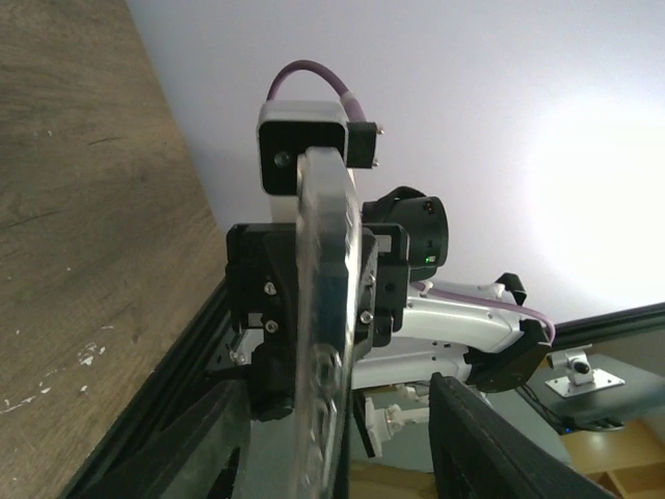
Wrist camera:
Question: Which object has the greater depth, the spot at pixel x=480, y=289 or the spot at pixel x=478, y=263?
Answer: spot at pixel x=478, y=263

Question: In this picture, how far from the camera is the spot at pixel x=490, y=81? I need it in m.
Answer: 0.660

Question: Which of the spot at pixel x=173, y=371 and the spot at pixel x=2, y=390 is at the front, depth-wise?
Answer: spot at pixel x=2, y=390

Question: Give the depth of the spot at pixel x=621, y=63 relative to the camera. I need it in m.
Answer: 0.634

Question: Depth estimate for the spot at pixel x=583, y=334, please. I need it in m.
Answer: 0.799

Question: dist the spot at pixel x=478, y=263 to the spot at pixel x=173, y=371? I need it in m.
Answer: 0.572

